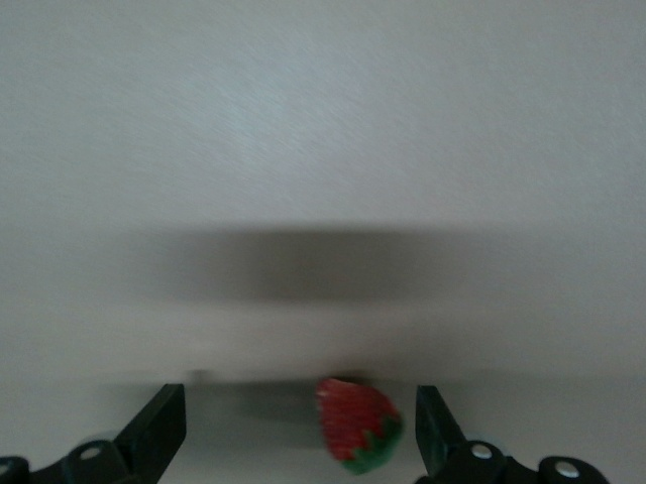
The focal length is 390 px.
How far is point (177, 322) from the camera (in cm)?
15.5
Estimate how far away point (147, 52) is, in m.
0.14
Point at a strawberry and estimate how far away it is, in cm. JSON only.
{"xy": [359, 418], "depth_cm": 14.1}
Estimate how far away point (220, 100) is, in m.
0.14
